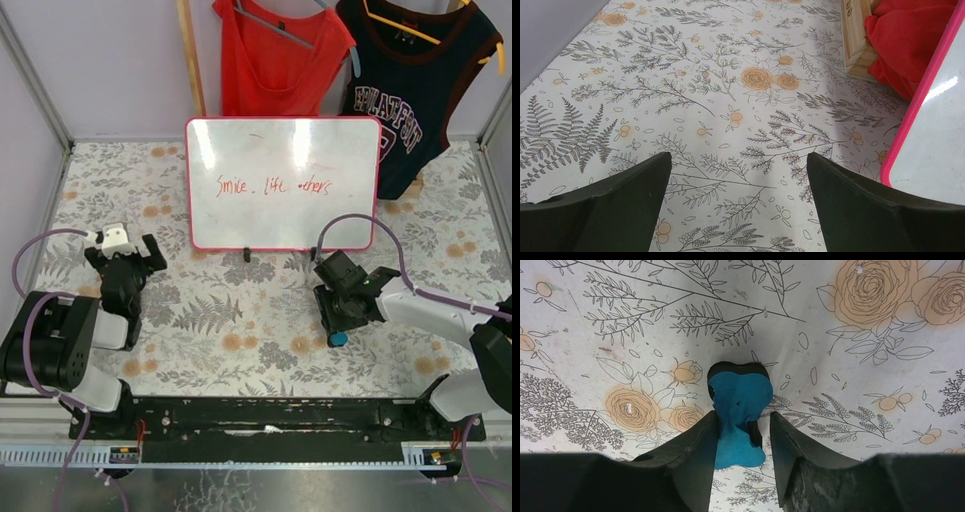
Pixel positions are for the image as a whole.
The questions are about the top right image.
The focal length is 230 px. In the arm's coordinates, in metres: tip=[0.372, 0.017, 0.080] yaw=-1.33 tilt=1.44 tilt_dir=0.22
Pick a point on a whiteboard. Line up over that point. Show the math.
Whiteboard: at (940, 136)
Spot straight below the gripper: (731, 191)
Offset right in the picture ≈ 0.156 m
Offset up in the picture ≈ 0.024 m
Picture right, in the arm's axes = (cos(yaw), sin(yaw)) = (cos(-1.33), sin(-1.33)) = (0.238, -0.971)
Picture up, in the arm's axes = (-sin(yaw), cos(yaw)) = (0.971, 0.238)
Move = offset right × picture right + offset up × picture up = 0.156 × (0.238, -0.971) + 0.024 × (0.971, 0.238) = (0.060, -0.146) m
Target = tip + move = (0.372, 0.017) + (0.060, -0.146) = (0.432, -0.129) m
Distance to move = √(0.060² + (-0.146)²) = 0.158 m
Lined up before the move (within 0.02 m)? 0.158 ≥ 0.02, so no
